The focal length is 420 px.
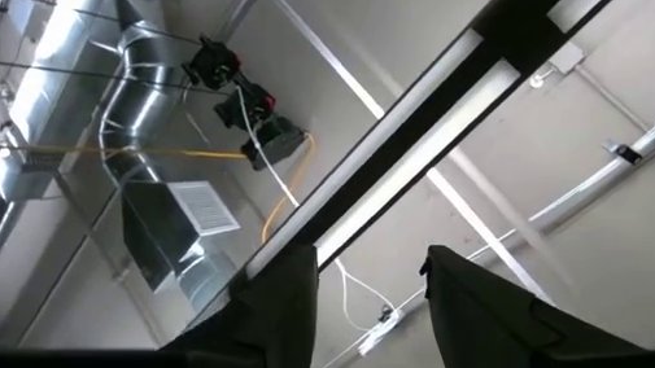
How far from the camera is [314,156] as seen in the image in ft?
7.286

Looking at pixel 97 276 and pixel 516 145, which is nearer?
pixel 516 145

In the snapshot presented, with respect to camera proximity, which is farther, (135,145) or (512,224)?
(135,145)

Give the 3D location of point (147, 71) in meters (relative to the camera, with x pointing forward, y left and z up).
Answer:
(2.317, 0.983, 0.612)

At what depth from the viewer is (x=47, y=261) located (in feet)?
11.548

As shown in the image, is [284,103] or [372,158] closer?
[372,158]

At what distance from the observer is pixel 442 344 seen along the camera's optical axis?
9.2cm

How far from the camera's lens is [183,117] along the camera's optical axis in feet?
8.605

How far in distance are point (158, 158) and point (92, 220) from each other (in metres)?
1.219

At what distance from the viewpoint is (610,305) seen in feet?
5.171

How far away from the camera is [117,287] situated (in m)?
3.139

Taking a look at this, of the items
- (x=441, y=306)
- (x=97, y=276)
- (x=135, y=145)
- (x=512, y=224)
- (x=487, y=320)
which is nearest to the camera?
(x=487, y=320)

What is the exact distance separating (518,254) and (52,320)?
145.76 inches

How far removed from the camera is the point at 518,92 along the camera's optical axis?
1728mm

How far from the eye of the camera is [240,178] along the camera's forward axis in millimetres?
2448

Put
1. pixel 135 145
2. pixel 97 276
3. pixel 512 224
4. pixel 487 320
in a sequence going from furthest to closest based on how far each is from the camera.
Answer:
pixel 97 276 → pixel 135 145 → pixel 512 224 → pixel 487 320

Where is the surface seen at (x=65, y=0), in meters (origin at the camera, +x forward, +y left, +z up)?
(2.577, 1.587, 1.112)

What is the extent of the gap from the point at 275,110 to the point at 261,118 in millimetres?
137

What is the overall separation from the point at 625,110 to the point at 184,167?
221.0cm

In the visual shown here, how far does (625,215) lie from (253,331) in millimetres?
1879

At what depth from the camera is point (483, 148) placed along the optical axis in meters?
1.787

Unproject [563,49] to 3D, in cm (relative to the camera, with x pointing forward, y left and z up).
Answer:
(164.1, -92.9, 52.8)

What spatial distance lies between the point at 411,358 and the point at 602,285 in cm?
90.3
